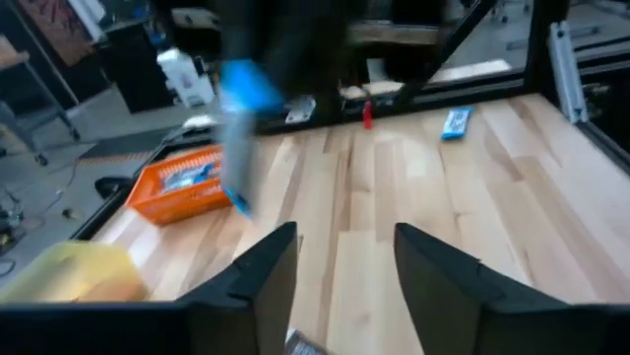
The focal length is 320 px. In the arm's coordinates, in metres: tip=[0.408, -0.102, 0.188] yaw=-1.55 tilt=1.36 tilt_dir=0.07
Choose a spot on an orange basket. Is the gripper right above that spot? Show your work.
Orange basket: at (164, 207)
Spot straight below the gripper: below the picture
Error right in the picture ≈ -0.267 m
Error up in the picture ≈ 0.284 m
Picture right, in the arm's axes = (cos(yaw), sin(yaw)) = (cos(-1.55), sin(-1.55)) = (0.021, -1.000)
Picture up, in the arm's axes = (-sin(yaw), cos(yaw)) = (1.000, 0.021)
Move = error right * picture right + error up * picture up = -0.267 * (0.021, -1.000) + 0.284 * (1.000, 0.021) = (0.278, 0.273) m
Goal = tip + move = (0.408, -0.102) + (0.278, 0.273) = (0.686, 0.171) m
Distance to move = sqrt(0.278^2 + 0.273^2) = 0.390 m
Lined up (within 0.02 m)? 0.390 >= 0.02, so no
